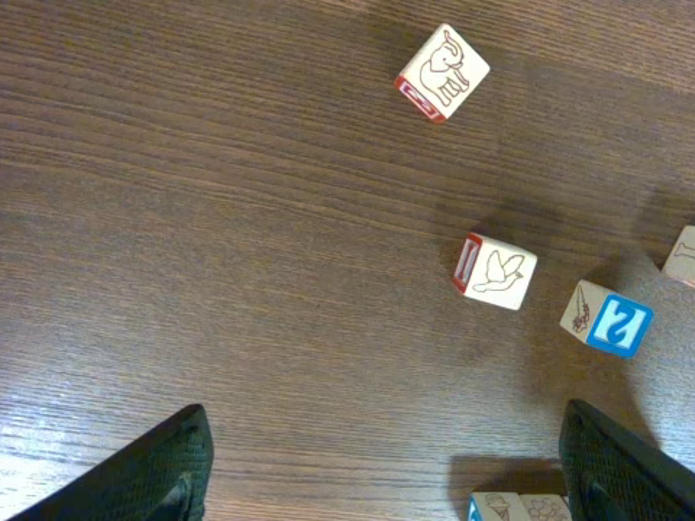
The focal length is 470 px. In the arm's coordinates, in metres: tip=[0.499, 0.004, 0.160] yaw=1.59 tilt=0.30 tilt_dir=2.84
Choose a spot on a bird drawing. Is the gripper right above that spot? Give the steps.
Bird drawing: pixel (501, 274)
Where the gripper would land: (357, 271)
Gap right in the picture ≈ 0.071 m
Gap up in the picture ≈ 0.004 m
Picture right, in the arm's axes = (cos(yaw), sin(yaw)) = (cos(1.59), sin(1.59)) = (-0.019, 1.000)
Picture up, in the arm's axes = (-sin(yaw), cos(yaw)) = (-1.000, -0.019)
Move = gap right × picture right + gap up × picture up = 0.071 × (-0.019, 1.000) + 0.004 × (-1.000, -0.019) = (-0.005, 0.071) m
New position = tip + move = (0.499, 0.004) + (-0.005, 0.071) = (0.494, 0.075) m
Distance to move = √((-0.005)² + 0.071²) = 0.071 m
Lined up (within 0.02 m)? 0.071 ≥ 0.02, so no
